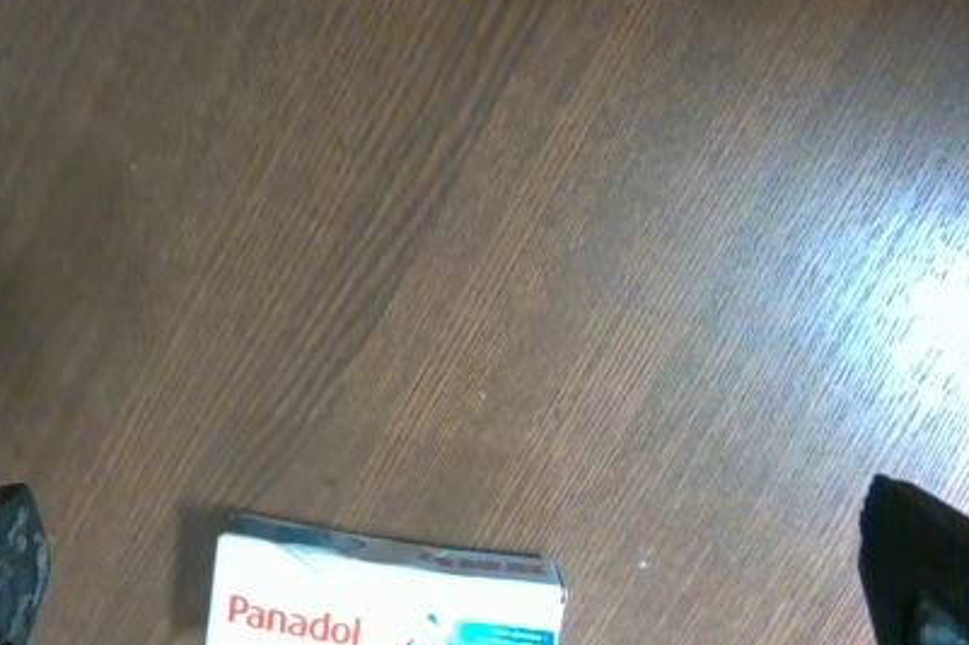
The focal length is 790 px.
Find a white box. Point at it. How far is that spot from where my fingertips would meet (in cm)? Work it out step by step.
Where the fingertips would meet: at (421, 531), depth: about 9.5 cm
White box: at (341, 607), depth: about 26.9 cm
Forward = object depth - fingertip depth = 26.9 - 9.5 = 17.4 cm
Right of the fingertips: about -2.8 cm
Down from the fingertips: about 9.0 cm
Distance = sqrt(forward^2 + right^2 + down^2) = sqrt(17.4^2 + (-2.8)^2 + 9.0^2) = 19.8 cm
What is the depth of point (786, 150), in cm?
28.4
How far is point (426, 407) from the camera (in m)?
0.295
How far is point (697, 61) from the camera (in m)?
0.284
